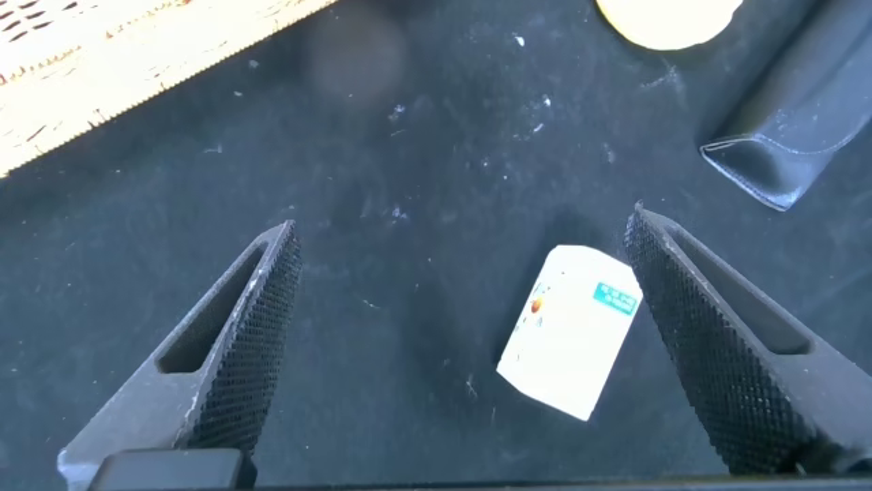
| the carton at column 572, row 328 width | 0.05 meters |
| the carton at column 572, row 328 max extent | 0.08 meters |
